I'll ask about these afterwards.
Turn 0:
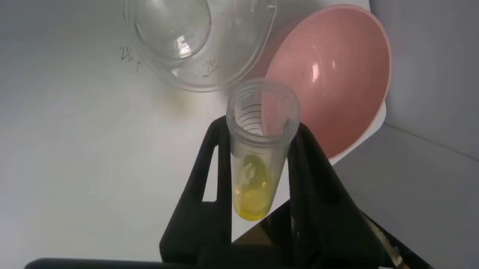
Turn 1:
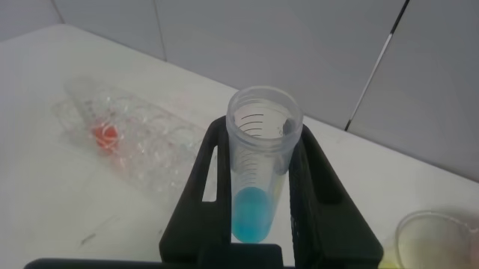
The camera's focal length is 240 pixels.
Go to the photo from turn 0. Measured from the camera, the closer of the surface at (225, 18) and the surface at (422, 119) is the surface at (225, 18).
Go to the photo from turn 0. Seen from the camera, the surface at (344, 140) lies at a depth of 272 millimetres.
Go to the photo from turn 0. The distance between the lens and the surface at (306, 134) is 107 millimetres.
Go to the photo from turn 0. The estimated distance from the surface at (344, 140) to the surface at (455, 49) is 140 millimetres.
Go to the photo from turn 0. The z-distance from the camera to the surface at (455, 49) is 245 millimetres.
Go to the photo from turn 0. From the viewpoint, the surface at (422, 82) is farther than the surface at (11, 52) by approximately 116 millimetres.
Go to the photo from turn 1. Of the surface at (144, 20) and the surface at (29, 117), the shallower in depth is the surface at (29, 117).
